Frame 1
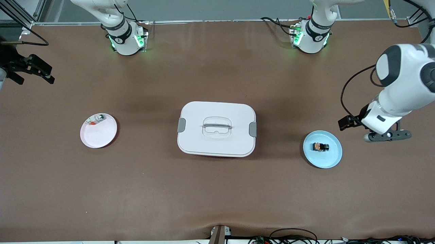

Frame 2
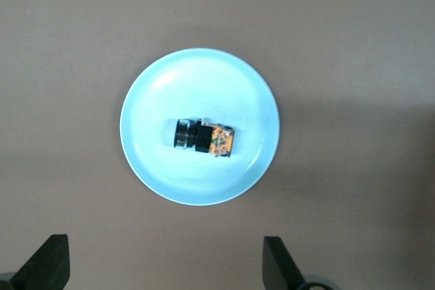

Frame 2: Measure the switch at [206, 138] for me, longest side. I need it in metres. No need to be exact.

0.07

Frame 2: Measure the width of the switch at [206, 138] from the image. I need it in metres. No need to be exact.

0.03

